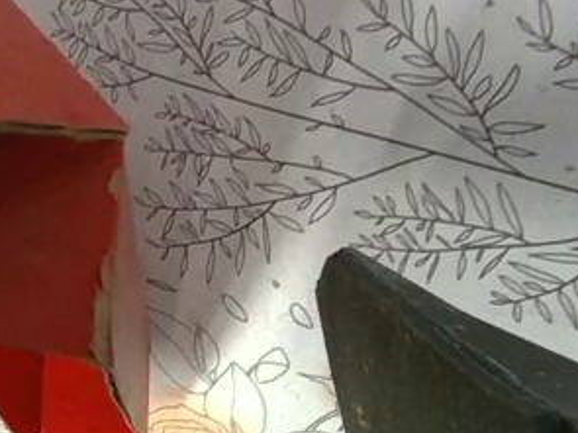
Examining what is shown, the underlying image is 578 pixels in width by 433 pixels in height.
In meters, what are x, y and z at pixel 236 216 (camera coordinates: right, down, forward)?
(-0.012, 0.000, 0.184)

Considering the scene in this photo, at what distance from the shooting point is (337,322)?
0.146m

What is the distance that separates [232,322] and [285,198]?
32 mm

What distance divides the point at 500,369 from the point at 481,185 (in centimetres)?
7.0

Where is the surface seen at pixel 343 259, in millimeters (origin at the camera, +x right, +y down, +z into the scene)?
(8, 7, 143)

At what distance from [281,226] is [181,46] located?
1.73 inches

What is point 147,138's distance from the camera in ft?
0.619

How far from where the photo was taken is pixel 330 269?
15.3 centimetres

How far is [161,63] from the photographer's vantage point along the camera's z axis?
0.600 ft

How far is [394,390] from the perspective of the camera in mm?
118

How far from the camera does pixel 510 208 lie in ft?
0.530

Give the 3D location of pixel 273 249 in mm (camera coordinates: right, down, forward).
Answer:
(-4, 7, 182)

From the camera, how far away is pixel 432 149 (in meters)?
0.165

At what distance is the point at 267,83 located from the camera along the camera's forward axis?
174 millimetres

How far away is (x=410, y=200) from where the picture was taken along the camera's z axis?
16.8 centimetres
